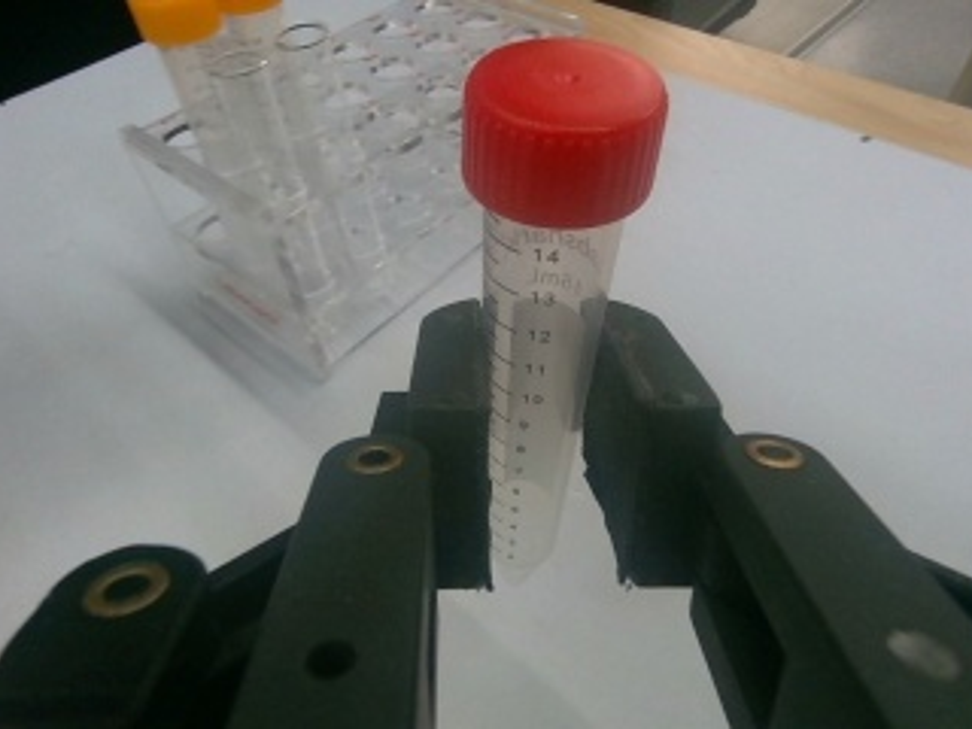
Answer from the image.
(1) What distance is the red cap from the camera at?
[A] 98 millimeters
[B] 56 millimeters
Solution: [B] 56 millimeters
(2) In this image, is the red cap narrower than 30 millimeters?
[A] Yes
[B] No
Solution: [A] Yes
